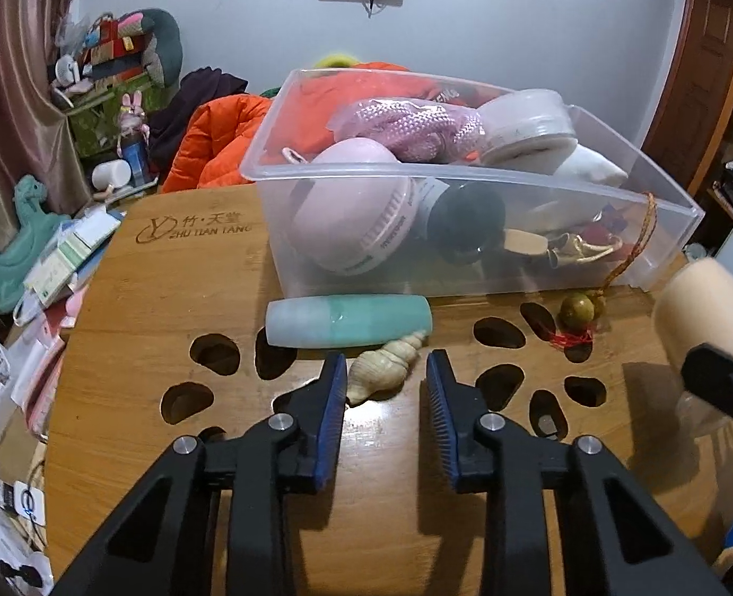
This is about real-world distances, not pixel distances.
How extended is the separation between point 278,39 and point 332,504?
1.809 m

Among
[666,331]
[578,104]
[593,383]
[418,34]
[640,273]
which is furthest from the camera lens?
[578,104]

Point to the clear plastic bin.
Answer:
(669, 232)

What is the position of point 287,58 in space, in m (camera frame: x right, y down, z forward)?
(-0.429, -1.210, 1.301)

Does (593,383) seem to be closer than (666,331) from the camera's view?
No

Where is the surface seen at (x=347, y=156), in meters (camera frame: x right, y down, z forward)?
(-0.009, -0.059, 0.129)

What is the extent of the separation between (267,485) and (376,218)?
9.1 cm

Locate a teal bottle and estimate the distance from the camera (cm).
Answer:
(348, 319), 13.4 cm

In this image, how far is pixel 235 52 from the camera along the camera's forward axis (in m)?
1.222

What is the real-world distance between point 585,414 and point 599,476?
0.296ft

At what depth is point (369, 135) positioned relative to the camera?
0.140 meters

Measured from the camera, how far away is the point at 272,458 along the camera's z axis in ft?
0.221

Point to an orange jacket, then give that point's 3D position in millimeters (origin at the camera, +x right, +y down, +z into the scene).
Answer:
[213, 147], at (-199, -188, 352)

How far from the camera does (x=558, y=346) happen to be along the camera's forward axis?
14.6cm

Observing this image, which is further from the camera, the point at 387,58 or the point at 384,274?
the point at 387,58

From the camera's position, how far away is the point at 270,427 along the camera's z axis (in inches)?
3.06

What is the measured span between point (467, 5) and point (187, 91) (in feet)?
4.637

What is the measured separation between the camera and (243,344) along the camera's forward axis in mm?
138

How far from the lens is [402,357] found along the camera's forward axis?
0.128 metres

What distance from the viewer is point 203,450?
6.9cm

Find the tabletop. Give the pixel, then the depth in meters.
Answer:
(149, 306), 0.146 meters

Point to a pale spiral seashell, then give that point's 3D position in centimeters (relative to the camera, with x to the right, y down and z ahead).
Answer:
(383, 367), at (0.6, 2.7, 12.3)
